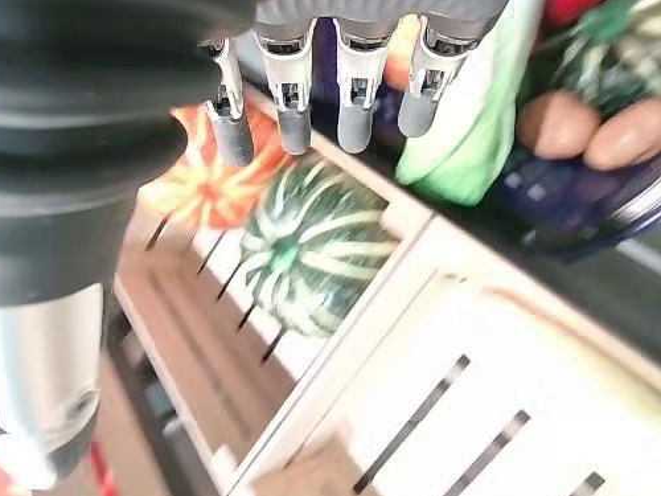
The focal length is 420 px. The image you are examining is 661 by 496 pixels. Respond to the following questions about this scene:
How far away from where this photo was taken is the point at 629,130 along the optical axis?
472 millimetres

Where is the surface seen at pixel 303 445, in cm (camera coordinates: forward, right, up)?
(55.1, -3.6, -25.8)

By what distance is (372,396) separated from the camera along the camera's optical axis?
1.859 ft

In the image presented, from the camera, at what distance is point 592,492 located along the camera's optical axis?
0.42m

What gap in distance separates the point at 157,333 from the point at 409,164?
45.6 cm

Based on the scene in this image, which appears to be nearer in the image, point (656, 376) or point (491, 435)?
point (656, 376)

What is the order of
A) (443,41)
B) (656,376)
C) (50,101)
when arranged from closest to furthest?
(50,101) < (443,41) < (656,376)

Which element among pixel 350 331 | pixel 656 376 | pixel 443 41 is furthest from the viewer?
pixel 350 331

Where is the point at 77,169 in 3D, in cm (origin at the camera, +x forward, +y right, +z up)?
(5.3, -3.2, 1.0)

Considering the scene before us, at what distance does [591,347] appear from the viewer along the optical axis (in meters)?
0.35

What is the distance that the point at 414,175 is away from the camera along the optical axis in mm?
435

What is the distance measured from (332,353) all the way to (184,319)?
0.33 metres

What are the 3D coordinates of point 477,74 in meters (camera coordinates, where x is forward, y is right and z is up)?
(0.415, 0.142, 0.168)

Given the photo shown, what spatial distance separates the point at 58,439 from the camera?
0.263 ft

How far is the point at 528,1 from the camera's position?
0.41 meters

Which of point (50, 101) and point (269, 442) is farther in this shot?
point (269, 442)

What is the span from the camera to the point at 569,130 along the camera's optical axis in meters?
0.50

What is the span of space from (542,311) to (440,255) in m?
0.10

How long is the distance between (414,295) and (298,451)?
0.26m

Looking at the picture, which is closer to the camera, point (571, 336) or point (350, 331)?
point (571, 336)

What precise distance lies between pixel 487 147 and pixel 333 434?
1.379ft

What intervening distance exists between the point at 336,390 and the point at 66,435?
47.5 cm

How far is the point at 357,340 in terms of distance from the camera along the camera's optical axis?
47.7 cm
